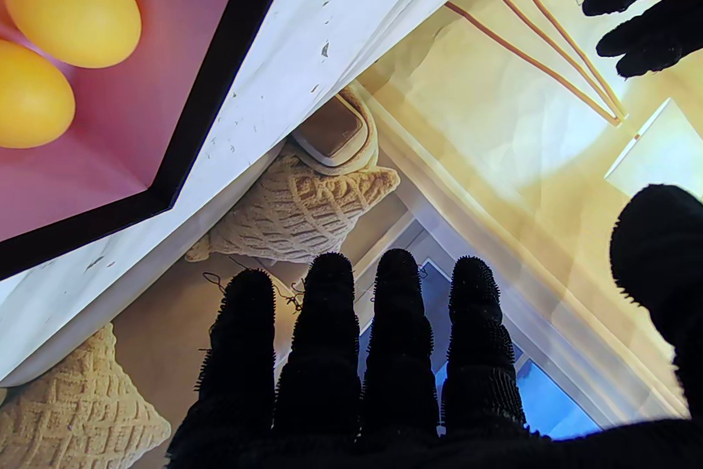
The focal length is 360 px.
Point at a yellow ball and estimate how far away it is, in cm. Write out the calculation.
Location: (23, 95)
Opposite edges: (23, 47), (23, 148)
Apparent span = 148 − 47 = 101 px
Physical span ≈ 3.7 cm
Depth = focal length × physical span ÷ apparent span = 360 × 3.7 ÷ 101 = 13.2 cm
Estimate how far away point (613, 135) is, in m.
0.644
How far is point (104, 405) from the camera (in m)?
0.479
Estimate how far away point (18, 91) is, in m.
0.125
